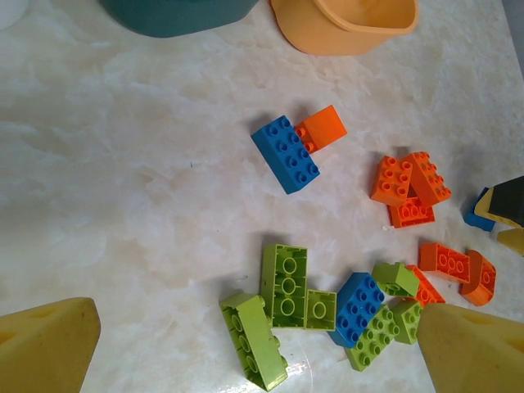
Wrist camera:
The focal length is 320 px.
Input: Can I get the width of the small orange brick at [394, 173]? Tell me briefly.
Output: 3.7cm, roughly.
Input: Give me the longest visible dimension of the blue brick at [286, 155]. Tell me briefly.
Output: around 6.2cm
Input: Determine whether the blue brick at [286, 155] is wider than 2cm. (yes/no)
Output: yes
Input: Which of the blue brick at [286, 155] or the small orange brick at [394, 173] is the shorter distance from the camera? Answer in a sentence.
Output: The closer one is the blue brick.
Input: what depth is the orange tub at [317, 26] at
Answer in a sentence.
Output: The camera is 29.7cm from the orange tub at [317, 26].
